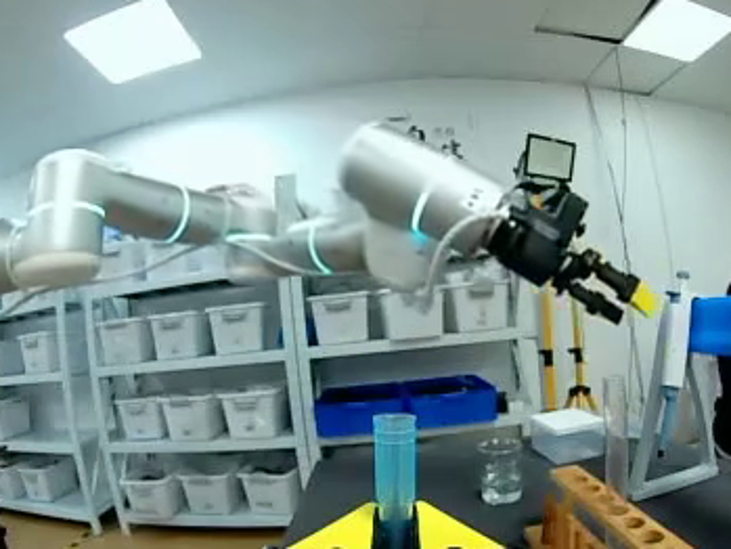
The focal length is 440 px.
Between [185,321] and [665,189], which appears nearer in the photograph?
[185,321]

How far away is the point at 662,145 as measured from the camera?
2638 millimetres

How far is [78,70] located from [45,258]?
2.313 meters

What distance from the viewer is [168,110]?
2.720 metres

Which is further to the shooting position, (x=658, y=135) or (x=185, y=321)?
(x=658, y=135)

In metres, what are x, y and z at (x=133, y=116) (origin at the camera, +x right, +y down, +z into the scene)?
(-1.627, -1.166, 2.671)

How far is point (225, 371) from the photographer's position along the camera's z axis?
8.172 feet

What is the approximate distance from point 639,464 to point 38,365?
2.817m

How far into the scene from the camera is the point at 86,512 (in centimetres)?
196.3

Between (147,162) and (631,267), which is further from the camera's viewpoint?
(147,162)

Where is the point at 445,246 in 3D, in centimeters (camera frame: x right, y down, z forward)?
(8.5, -3.1, 47.0)

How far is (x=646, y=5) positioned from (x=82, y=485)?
13.538 ft

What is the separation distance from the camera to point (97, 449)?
2.277m

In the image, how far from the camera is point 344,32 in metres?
2.204

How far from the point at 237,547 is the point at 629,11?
3.530 meters

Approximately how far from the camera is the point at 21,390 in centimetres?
255.0

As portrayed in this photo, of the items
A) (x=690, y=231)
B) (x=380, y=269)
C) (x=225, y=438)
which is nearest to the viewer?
(x=380, y=269)

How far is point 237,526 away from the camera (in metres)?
2.081

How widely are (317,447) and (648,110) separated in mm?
3222

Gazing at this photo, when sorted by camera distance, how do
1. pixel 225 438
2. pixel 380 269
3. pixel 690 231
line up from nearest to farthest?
pixel 380 269 < pixel 225 438 < pixel 690 231

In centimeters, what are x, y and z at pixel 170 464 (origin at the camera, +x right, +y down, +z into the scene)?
(-118.3, 107.2, 226.7)

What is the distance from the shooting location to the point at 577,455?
2.172 ft

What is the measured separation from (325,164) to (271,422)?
1.565m
